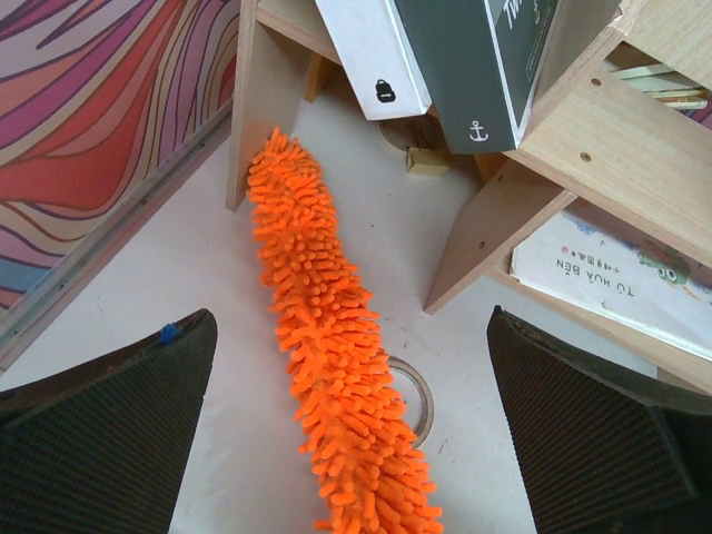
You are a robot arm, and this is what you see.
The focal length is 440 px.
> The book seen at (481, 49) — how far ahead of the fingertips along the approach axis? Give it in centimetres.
13 centimetres
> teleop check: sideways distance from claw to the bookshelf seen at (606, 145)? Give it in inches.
7 inches to the right
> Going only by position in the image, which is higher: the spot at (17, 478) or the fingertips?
the fingertips
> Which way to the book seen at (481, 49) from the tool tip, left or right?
right
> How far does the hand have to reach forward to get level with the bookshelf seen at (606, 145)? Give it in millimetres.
192 millimetres
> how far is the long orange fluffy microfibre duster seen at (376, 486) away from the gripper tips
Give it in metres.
0.20 metres
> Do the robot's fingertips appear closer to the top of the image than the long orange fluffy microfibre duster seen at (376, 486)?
yes
